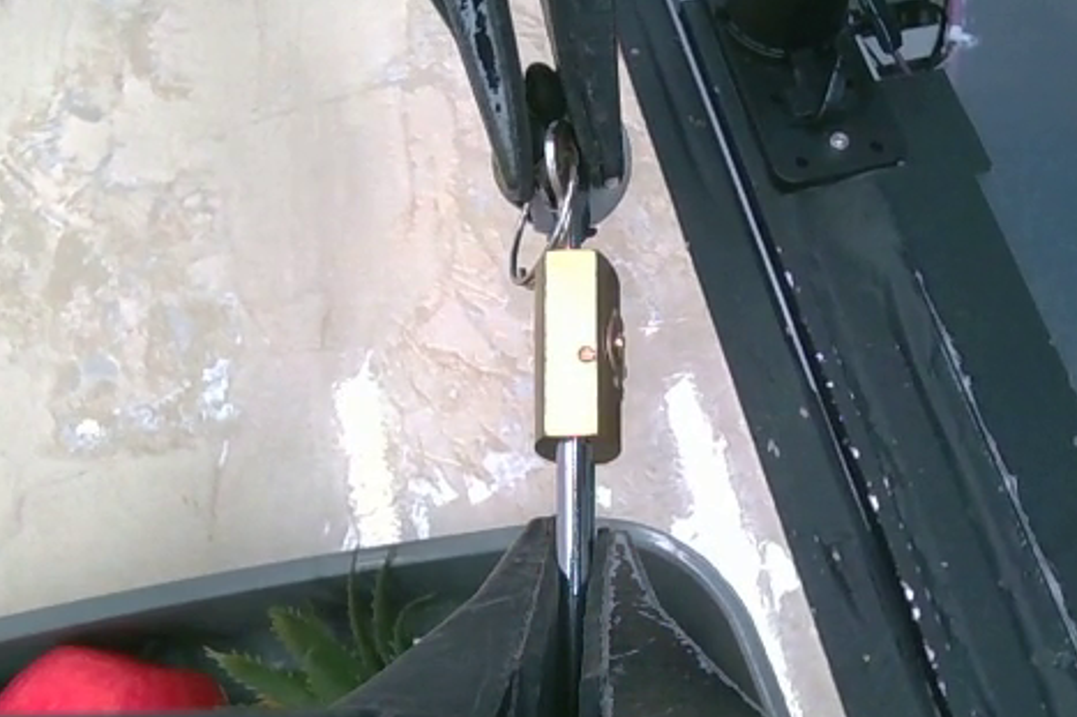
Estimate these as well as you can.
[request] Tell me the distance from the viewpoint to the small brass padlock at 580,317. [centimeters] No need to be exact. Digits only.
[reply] 12
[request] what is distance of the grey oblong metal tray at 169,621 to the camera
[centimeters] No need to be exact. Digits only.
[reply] 32
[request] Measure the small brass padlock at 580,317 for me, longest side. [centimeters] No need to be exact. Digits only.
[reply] 3
